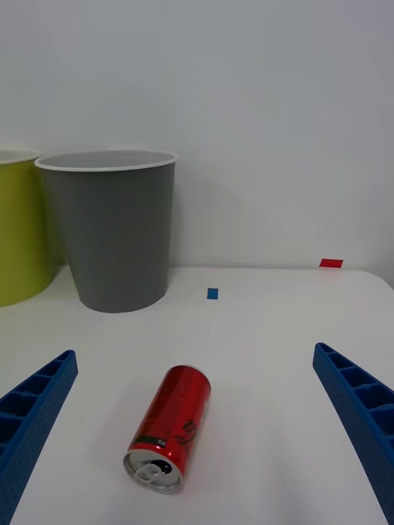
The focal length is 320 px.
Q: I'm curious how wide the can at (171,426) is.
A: 5.0 centimetres
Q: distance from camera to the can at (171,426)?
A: 27.7 centimetres
